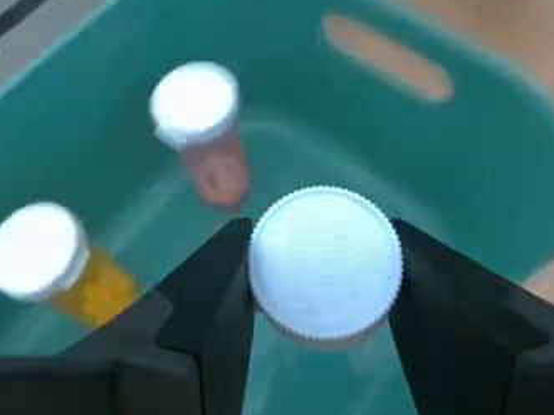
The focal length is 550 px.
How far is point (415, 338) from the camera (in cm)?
8.8
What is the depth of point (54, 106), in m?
0.167
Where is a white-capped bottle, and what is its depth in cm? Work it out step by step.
Pixel: (324, 262)
Opposite edges: (324, 187), (324, 345)
Size in pixels = 345 - 187 = 158 px
True size ≈ 2.5 cm
Distance from the camera = focal length * true size / size in pixels = 550 * 2.5 / 158 = 8.7 cm
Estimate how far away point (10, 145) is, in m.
0.161
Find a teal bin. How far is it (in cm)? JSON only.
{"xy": [467, 147], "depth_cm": 16.7}
